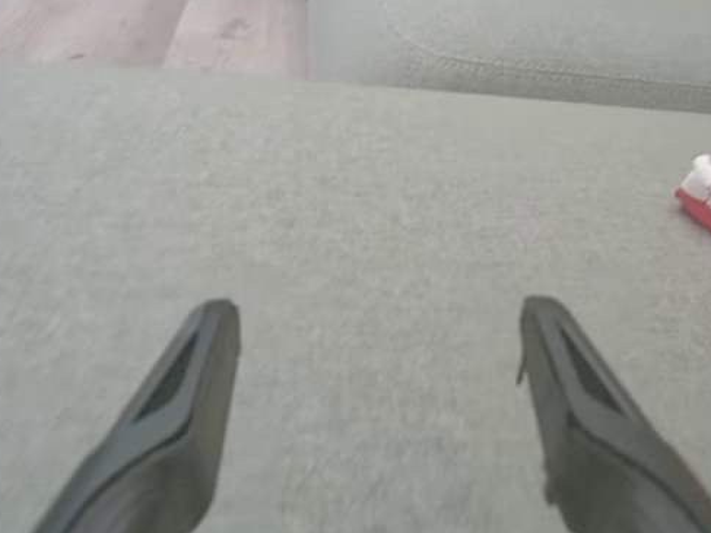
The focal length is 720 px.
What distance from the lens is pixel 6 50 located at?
1.254 metres

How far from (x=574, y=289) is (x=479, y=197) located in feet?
0.188

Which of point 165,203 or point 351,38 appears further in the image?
point 351,38

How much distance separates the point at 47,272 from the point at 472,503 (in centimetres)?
13.4

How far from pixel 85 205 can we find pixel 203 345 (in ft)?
0.525

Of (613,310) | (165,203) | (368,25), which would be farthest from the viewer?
(368,25)

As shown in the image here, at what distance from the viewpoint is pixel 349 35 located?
0.677 metres

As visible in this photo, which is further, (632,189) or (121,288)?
(632,189)

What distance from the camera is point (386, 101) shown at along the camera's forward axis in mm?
346

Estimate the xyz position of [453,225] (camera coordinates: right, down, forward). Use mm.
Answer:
(34, -14, 245)

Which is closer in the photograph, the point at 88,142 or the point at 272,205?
the point at 272,205

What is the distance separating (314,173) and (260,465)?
0.133 m

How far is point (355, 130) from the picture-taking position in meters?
0.306

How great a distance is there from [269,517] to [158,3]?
1582 mm

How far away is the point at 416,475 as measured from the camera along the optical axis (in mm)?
162

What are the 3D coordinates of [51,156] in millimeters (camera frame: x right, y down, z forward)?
(-110, -40, 260)

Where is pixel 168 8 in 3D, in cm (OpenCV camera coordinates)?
(-39.7, -55.2, 152.3)

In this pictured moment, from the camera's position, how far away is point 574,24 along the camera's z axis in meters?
0.580

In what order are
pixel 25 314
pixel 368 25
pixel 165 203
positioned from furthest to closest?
pixel 368 25
pixel 165 203
pixel 25 314

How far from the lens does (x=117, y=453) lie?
78 millimetres

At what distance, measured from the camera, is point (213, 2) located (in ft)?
5.220

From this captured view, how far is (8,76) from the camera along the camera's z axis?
0.325 metres

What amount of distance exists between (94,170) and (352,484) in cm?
15.6
